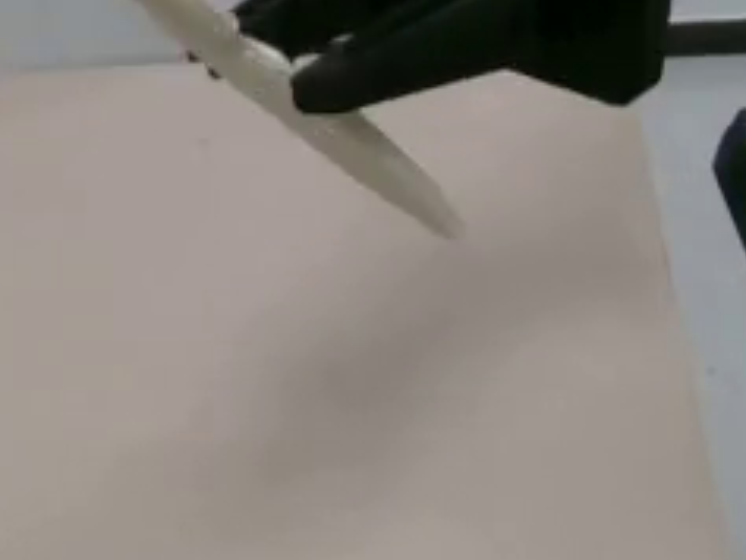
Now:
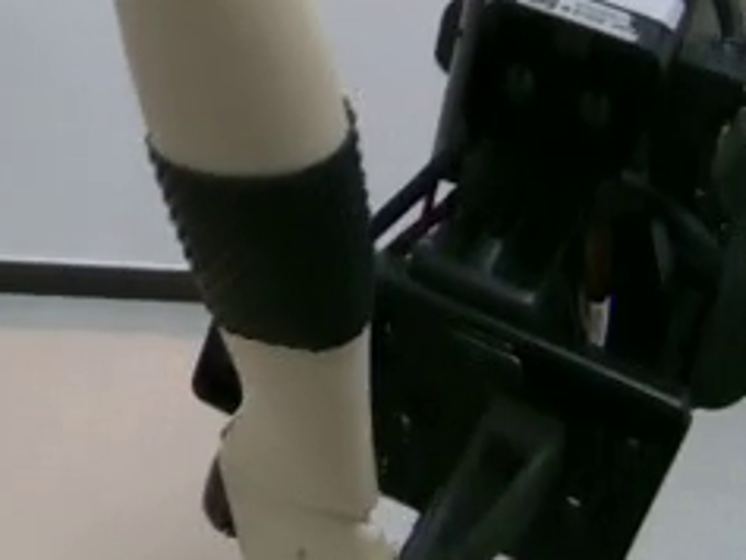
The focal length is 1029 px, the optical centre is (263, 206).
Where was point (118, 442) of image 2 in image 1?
[425, 153]
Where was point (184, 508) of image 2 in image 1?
[485, 201]
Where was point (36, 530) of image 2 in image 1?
[352, 223]
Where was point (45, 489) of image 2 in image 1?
[359, 192]
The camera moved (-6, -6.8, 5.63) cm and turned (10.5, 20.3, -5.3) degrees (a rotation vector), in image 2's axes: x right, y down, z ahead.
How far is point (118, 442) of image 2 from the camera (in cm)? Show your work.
Match in image 1: (425, 153)
Lens distortion: small
Corrected for the turn = (425, 153) rotated by (-10.5, -20.3, 5.3) degrees = (51, 343)
Parallax in y = 343 - 442 = -99 px
Pixels from centre = 343 - 206 = 137 px
Depth = (focal length × move down - pixels from centre × move ahead) / parallax = (1029 × (-6.8) - 137 × 5.63) / (-99) = (-6997.2 - 771.31) / (-99) = -7768.51 / (-99) = 78.5 cm
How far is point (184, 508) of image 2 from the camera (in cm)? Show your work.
Match in image 1: (485, 201)
Lens distortion: small
Corrected for the turn = (485, 201) rotated by (-10.5, -20.3, 5.3) degrees = (107, 396)
Parallax in y = 396 - 508 = -112 px
Pixels from centre = 396 - 206 = 190 px
Depth = (focal length × move down - pixels from centre × move ahead) / parallax = (1029 × (-6.8) - 190 × 5.63) / (-112) = (-6997.2 - 1069.7) / (-112) = -8066.9 / (-112) = 72.0 cm
